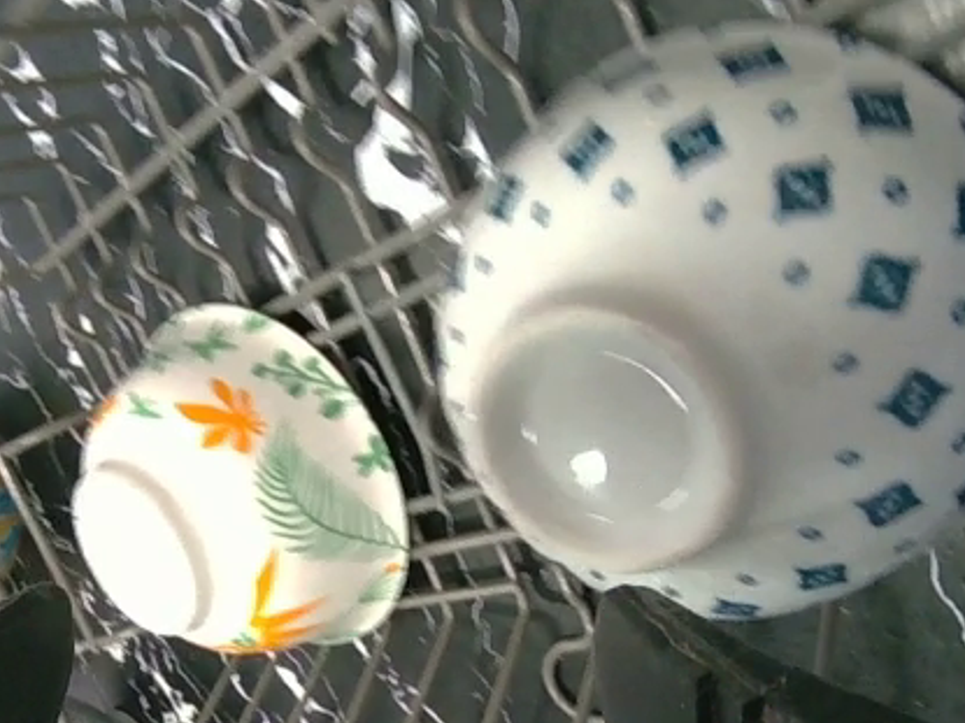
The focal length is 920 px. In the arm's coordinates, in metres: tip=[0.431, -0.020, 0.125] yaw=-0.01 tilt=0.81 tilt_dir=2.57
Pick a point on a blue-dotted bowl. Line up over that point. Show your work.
Blue-dotted bowl: pixel (749, 315)
Where the gripper would land: (481, 507)
Offset right in the image ≈ 0.043 m
Offset up in the image ≈ 0.046 m
Image right, in the arm's axes = (cos(yaw), sin(yaw)) = (cos(-0.01), sin(-0.01)) = (1.000, -0.010)
Image up, in the arm's axes = (-sin(yaw), cos(yaw)) = (0.010, 1.000)
Move = offset right * image right + offset up * image up = 0.043 * (1.000, -0.010) + 0.046 * (0.010, 1.000) = (0.043, 0.046) m
Goal = tip + move = (0.431, -0.020) + (0.043, 0.046) = (0.474, 0.026) m
Length of the move = sqrt(0.043^2 + 0.046^2) = 0.063 m
Lined up before moving (within 0.02 m)? 0.063 >= 0.02, so no
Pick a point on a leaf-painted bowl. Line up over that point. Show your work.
Leaf-painted bowl: pixel (238, 510)
Where the gripper would land: (481, 507)
Offset right in the image ≈ -0.085 m
Offset up in the image ≈ -0.036 m
Image right, in the arm's axes = (cos(yaw), sin(yaw)) = (cos(-0.01), sin(-0.01)) = (1.000, -0.010)
Image up, in the arm's axes = (-sin(yaw), cos(yaw)) = (0.010, 1.000)
Move = offset right * image right + offset up * image up = -0.085 * (1.000, -0.010) + (-0.036) * (0.010, 1.000) = (-0.085, -0.035) m
Goal = tip + move = (0.431, -0.020) + (-0.085, -0.035) = (0.346, -0.055) m
Length of the move = sqrt((-0.085)^2 + (-0.035)^2) = 0.092 m
Lined up before moving (within 0.02 m)? 0.092 >= 0.02, so no
